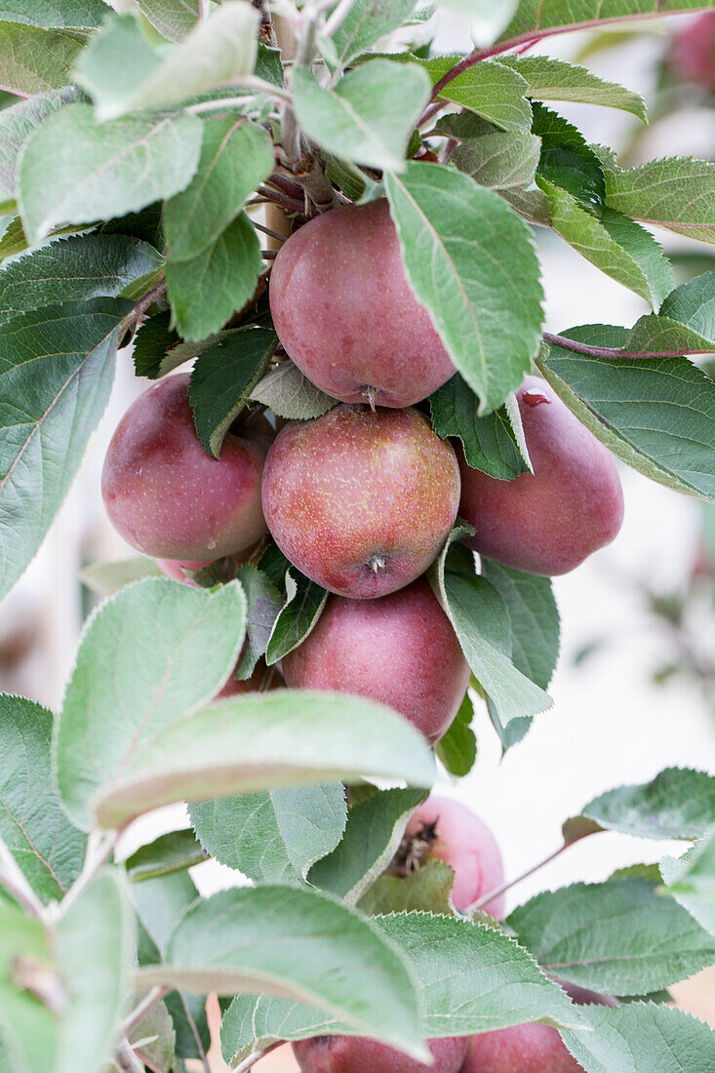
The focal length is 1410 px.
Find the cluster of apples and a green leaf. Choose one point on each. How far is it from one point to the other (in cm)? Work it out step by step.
Cluster of apples: pixel (360, 474), depth ≈ 54.5 cm
Green leaf: pixel (266, 749), depth ≈ 39.0 cm
Gap across the image ≈ 8.7 cm
Depth gap = 54.5 - 39.0 = 15.5 cm
Straight-line distance = √(gap across the image² + depth gap²) = √(8.7² + 15.5²) = 17.8 cm
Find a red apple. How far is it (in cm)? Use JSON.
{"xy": [355, 310], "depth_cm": 50.2}
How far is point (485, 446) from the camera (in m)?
0.558
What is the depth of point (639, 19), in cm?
50.2
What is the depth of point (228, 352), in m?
0.566
